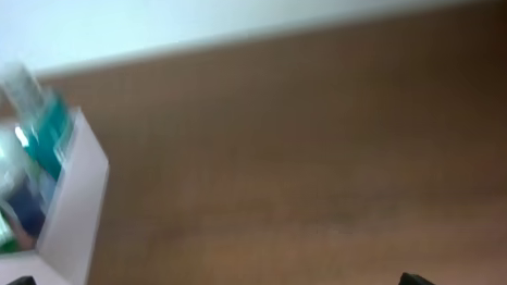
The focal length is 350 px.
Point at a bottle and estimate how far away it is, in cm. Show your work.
Pixel: (45, 119)
Edges: (20, 128), (67, 110)
Size in the image = √((67 − 20)² + (128 − 110)²) = 50 px
Actual size ≈ 5.4 cm
Distance = focal length × actual size ÷ size in the image = 350 × 5.4 ÷ 50 = 37.8 cm
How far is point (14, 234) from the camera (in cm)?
41.2
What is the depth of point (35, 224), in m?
0.400
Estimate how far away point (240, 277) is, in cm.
34.4
